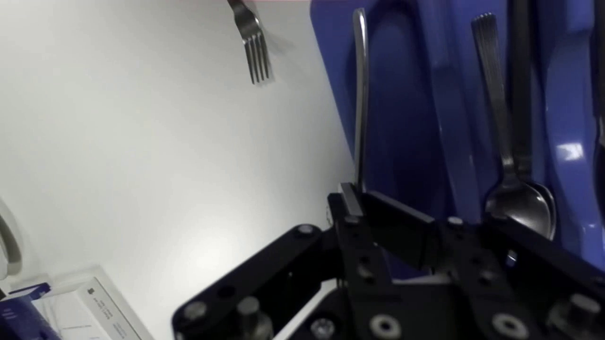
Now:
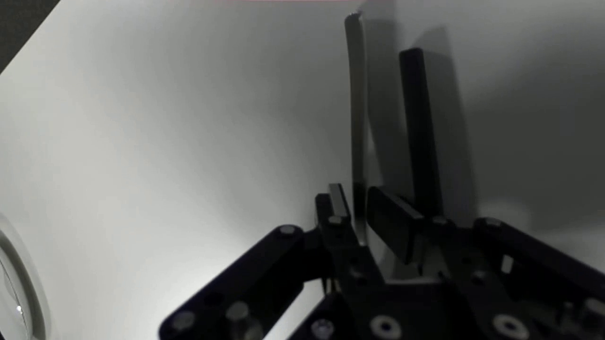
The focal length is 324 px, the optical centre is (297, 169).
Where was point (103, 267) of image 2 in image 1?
[51, 131]
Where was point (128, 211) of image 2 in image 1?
[54, 60]
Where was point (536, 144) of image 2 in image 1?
out of view
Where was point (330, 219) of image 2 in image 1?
on the gripper
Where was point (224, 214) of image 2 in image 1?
[118, 12]
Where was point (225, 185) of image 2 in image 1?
out of view
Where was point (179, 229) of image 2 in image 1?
[94, 48]
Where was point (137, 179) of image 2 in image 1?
[52, 24]
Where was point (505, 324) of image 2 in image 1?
on the gripper
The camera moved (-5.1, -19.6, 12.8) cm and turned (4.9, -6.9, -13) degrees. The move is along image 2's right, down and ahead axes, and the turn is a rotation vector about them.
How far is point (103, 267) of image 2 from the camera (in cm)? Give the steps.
Match in image 1: (51, 131)
Lens distortion: small
Without the rotation = (51, 131) rotated by (-4.9, 6.9, 13) degrees = (120, 115)
Disparity in y = 115 - 267 = -152 px
Pixels from centre = 115 - 169 = -54 px
Depth = (focal length × move down - pixels from centre × move ahead) / disparity = (324 × (-19.6) - (-54) × 12.8) / (-152) = (-6350.4 - (-691.2)) / (-152) = -5659.2 / (-152) = 37.2 cm
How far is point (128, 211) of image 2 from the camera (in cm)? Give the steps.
Match in image 1: (54, 60)
Lens distortion: small
Without the rotation = (54, 60) rotated by (-4.9, 6.9, 13) degrees = (140, 54)
Disparity in y = 54 - 211 = -157 px
Pixels from centre = 54 - 169 = -115 px
Depth = (focal length × move down - pixels from centre × move ahead) / disparity = (324 × (-19.6) - (-115) × 12.8) / (-157) = (-6350.4 - (-1472)) / (-157) = -4878.4 / (-157) = 31.1 cm
